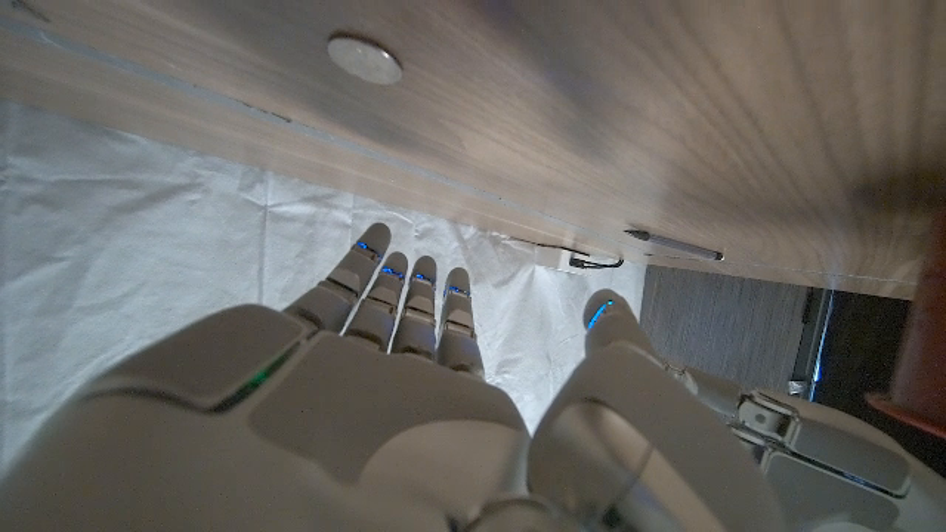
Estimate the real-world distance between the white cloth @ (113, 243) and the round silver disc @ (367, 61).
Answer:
39.8 centimeters
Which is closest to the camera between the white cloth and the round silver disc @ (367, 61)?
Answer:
The round silver disc
